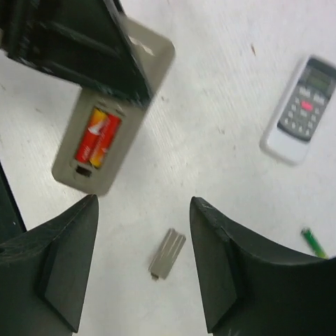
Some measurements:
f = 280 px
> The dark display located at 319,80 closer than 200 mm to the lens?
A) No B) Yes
A
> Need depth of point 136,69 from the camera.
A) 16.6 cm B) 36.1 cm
A
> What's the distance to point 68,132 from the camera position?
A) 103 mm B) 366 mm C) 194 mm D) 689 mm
C
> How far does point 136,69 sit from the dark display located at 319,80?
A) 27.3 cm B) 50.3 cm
A
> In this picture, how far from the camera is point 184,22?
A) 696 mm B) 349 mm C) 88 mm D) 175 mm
B
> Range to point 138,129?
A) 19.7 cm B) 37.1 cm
A
